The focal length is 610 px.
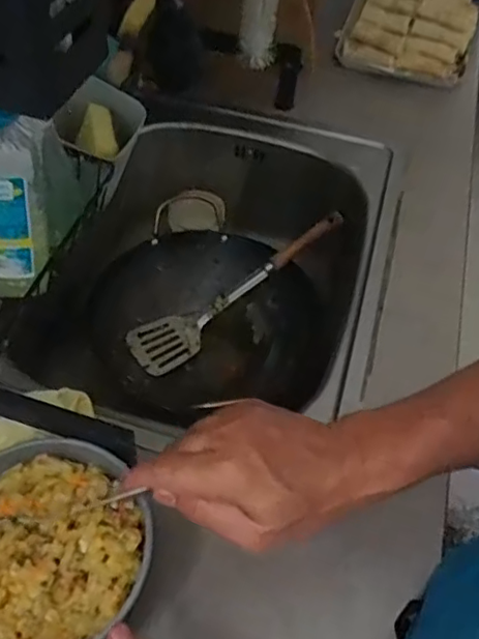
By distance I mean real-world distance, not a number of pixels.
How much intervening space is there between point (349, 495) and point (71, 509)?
0.209m

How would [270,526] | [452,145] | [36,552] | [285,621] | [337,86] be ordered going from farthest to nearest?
[452,145] > [337,86] > [285,621] > [36,552] > [270,526]

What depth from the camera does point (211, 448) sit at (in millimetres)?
382

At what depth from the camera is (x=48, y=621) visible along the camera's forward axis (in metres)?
0.422

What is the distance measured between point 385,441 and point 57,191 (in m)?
0.368

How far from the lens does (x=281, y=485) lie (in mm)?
371

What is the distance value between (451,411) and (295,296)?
19.48 inches

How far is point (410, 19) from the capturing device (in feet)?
3.148

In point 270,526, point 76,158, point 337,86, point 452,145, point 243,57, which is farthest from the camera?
point 452,145

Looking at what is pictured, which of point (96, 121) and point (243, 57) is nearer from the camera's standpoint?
point (96, 121)

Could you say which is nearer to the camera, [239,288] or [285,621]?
[285,621]

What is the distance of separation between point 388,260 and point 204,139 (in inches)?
14.39

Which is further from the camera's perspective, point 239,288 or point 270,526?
point 239,288

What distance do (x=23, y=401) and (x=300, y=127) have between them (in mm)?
586

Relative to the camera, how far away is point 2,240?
50.9 cm

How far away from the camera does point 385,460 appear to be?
393 millimetres

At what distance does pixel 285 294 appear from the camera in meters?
0.882

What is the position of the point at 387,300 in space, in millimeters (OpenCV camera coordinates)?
(170, -22, 703)

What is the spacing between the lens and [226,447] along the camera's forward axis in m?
0.378

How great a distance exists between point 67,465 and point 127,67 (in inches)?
18.32

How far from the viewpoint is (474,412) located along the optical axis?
406 mm

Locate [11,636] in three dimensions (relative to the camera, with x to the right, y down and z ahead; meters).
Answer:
(-0.149, 0.207, 0.406)

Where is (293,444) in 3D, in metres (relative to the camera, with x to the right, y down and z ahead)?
(0.034, 0.079, 0.388)
